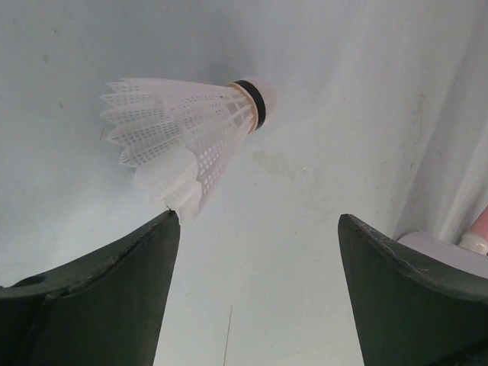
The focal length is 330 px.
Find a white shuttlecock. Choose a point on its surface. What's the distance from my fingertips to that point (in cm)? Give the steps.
Where the fingertips would meet: pixel (255, 222), depth ≈ 14.9 cm
White shuttlecock: pixel (183, 122), depth ≈ 14.7 cm
Ahead = object depth - fingertip depth = 14.7 - 14.9 = -0.2 cm
Right of the fingertips ≈ -3.2 cm
Down from the fingertips ≈ -4.5 cm
Distance = √(ahead² + right² + down²) = √((-0.2)² + (-3.2)² + (-4.5)²) = 5.5 cm
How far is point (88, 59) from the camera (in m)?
0.141
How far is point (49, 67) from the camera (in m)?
0.135
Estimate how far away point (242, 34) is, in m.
0.174
